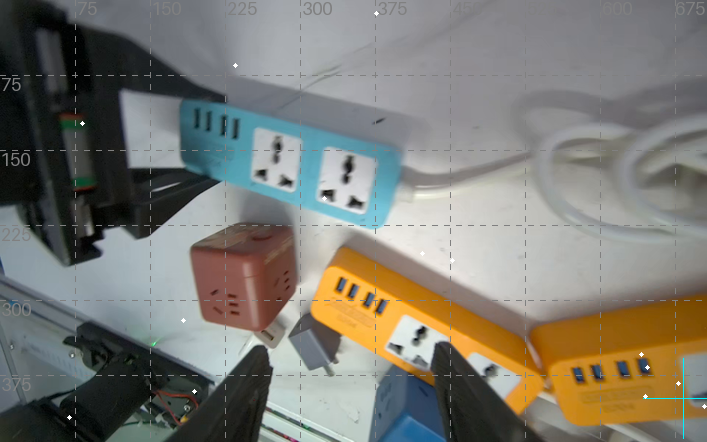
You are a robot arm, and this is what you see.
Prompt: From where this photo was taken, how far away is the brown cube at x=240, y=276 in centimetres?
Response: 16.2 cm

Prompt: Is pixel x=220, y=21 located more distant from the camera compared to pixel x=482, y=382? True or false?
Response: true

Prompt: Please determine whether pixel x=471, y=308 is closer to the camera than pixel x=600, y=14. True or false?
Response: false

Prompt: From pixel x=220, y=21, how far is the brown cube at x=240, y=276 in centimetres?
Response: 16.9 cm

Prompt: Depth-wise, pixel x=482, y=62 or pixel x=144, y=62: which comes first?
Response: pixel x=144, y=62

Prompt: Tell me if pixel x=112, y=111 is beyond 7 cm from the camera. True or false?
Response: true

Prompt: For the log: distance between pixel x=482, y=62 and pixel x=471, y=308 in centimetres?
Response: 15.6 cm

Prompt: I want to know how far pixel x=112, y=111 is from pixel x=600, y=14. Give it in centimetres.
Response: 23.7 cm

